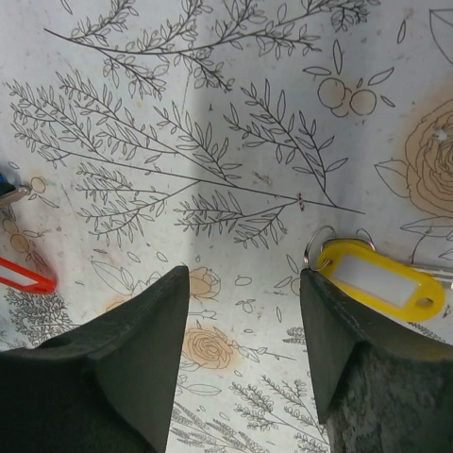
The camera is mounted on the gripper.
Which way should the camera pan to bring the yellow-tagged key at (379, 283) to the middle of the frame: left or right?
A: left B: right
B

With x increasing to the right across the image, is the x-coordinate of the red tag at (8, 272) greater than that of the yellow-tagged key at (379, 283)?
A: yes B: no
B

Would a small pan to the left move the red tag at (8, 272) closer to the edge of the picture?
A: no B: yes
A

